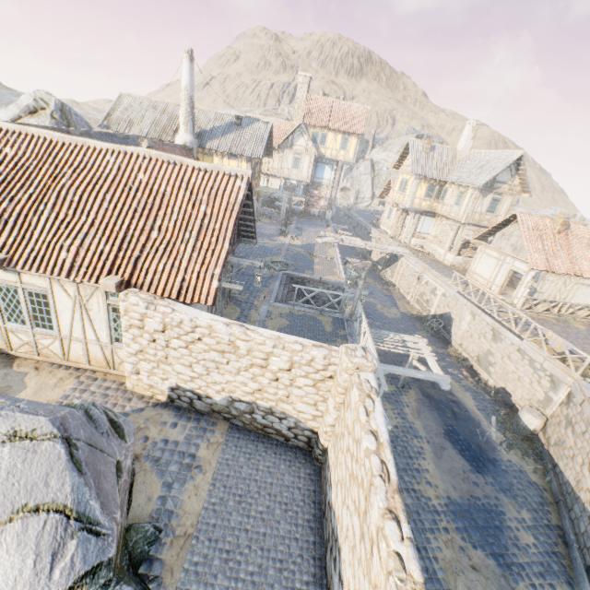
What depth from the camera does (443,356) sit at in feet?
63.3

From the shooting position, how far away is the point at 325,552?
5.64 meters

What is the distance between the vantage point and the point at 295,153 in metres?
34.1

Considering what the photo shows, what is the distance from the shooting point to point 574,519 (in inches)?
400

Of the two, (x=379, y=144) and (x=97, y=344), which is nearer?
(x=97, y=344)

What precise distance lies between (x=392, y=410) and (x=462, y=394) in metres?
4.96

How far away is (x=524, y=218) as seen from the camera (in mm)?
19797

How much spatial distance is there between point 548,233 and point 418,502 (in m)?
19.6

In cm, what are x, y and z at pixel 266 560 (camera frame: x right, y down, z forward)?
(-52, 491, 545)

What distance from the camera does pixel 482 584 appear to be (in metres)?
8.50

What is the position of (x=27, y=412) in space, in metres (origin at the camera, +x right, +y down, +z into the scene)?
(-3.64, 1.60, 4.01)

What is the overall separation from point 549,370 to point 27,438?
1882 centimetres

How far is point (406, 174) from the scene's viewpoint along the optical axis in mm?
29953

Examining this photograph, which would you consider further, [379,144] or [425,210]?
[379,144]

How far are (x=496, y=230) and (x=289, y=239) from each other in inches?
631

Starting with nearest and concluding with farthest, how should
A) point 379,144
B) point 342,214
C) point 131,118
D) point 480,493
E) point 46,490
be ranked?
point 46,490, point 480,493, point 131,118, point 342,214, point 379,144

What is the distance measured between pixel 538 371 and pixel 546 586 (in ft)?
29.6

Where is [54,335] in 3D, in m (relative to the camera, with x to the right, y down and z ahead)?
(-6.75, 1.13, 8.30)

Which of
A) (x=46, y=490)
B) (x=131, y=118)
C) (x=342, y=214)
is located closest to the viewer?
(x=46, y=490)

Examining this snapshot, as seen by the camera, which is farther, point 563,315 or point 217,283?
point 563,315

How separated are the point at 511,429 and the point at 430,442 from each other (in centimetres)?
472

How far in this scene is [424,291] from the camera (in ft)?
81.2

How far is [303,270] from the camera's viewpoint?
19.6 meters
